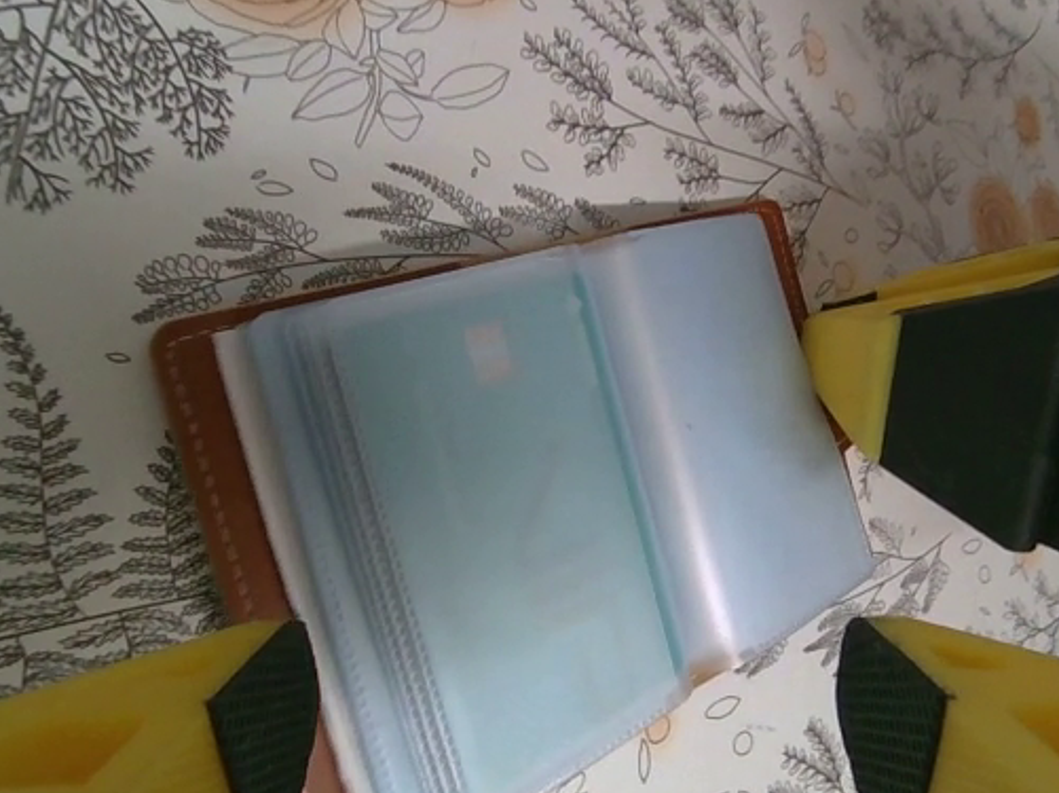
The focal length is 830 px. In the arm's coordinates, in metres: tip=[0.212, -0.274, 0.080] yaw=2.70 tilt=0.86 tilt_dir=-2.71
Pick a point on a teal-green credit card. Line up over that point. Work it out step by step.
Teal-green credit card: pixel (480, 483)
Going straight down, the gripper lands at: (392, 612)
Gap right in the image ≈ 0.016 m
Gap up in the image ≈ 0.021 m
Image right, in the arm's axes = (cos(yaw), sin(yaw)) = (cos(2.70), sin(2.70)) = (-0.904, 0.427)
Image up, in the arm's axes = (-sin(yaw), cos(yaw)) = (-0.427, -0.904)
Move = gap right * image right + gap up * image up = 0.016 * (-0.904, 0.427) + 0.021 * (-0.427, -0.904) = (-0.023, -0.012) m
Goal = tip + move = (0.212, -0.274) + (-0.023, -0.012) = (0.189, -0.286) m
Length of the move = sqrt((-0.023)^2 + (-0.012)^2) = 0.026 m
Lined up to begin with (within 0.02 m)? 0.026 >= 0.02, so no
